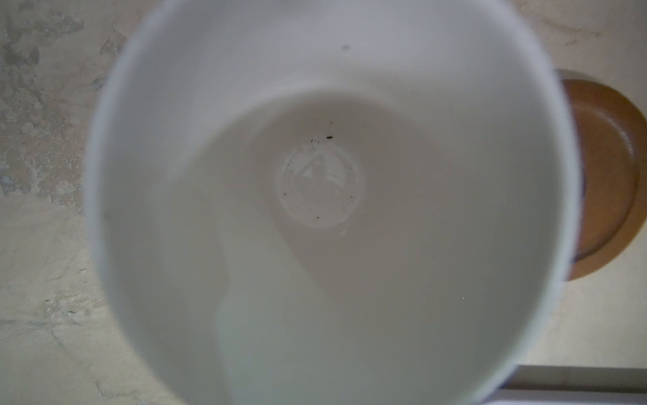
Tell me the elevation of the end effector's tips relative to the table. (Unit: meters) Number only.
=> 0.06
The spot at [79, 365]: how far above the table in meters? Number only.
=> 0.00
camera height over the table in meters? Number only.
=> 0.15
